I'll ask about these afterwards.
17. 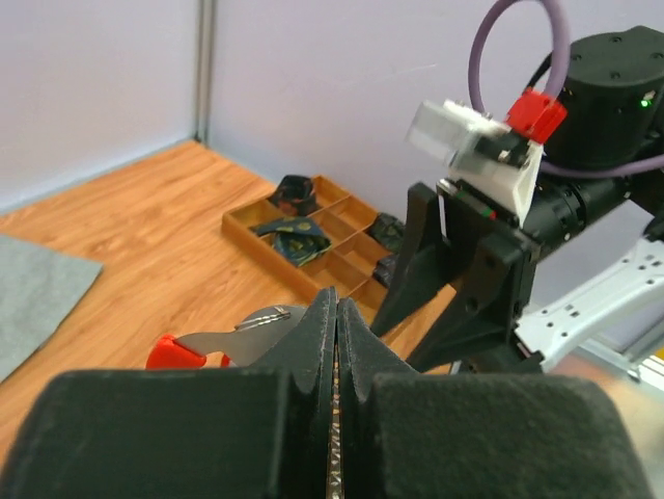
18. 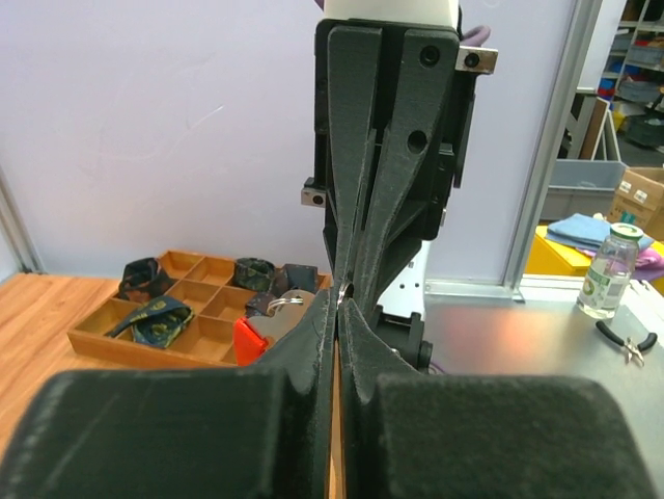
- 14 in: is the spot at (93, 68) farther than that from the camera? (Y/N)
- Y
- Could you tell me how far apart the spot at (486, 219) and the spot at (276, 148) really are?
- A string stretched from the spot at (486, 219) to the spot at (276, 148) would measure 16.1 in.
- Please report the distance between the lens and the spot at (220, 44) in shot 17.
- From the lens, the spot at (220, 44) in shot 17 is about 33.0 in away.
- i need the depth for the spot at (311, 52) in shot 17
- The depth of the spot at (311, 52) in shot 17 is 29.9 in.
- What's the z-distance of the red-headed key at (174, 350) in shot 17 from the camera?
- Seen from the camera, the red-headed key at (174, 350) in shot 17 lies at a depth of 6.5 in.
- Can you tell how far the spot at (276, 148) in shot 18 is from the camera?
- The image puts the spot at (276, 148) in shot 18 at a depth of 28.4 in.
